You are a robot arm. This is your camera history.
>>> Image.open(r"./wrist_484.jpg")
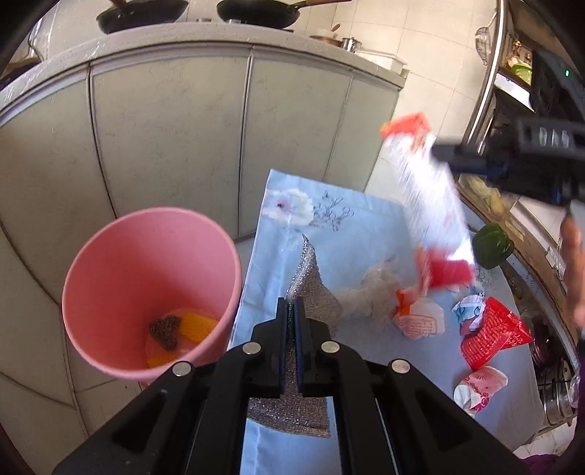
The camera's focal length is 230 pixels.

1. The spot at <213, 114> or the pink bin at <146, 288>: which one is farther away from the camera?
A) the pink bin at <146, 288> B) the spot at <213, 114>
B)
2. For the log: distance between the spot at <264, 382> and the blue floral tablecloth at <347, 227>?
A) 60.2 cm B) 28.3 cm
B)
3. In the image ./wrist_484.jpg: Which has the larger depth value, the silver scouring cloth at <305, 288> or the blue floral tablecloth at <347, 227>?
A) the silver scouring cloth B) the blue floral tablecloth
B)
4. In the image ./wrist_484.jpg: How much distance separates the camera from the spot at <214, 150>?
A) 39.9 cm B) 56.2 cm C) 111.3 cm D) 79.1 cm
B)
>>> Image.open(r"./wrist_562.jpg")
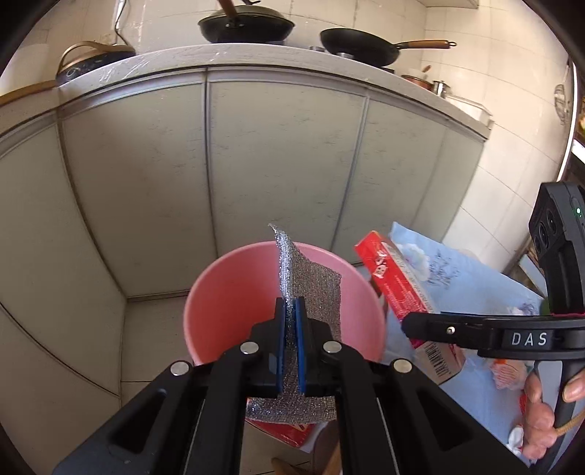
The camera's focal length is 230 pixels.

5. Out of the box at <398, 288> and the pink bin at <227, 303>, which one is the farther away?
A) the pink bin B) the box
A)
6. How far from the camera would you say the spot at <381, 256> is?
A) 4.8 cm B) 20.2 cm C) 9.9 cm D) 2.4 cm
B)
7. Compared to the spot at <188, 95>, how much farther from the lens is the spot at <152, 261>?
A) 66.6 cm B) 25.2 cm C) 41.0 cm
B)
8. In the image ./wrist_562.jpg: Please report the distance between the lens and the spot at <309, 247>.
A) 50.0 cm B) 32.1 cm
B)
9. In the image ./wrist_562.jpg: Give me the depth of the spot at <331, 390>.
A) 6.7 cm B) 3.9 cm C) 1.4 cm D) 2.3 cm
A)
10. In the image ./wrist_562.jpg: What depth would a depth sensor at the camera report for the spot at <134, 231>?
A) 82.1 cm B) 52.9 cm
B)
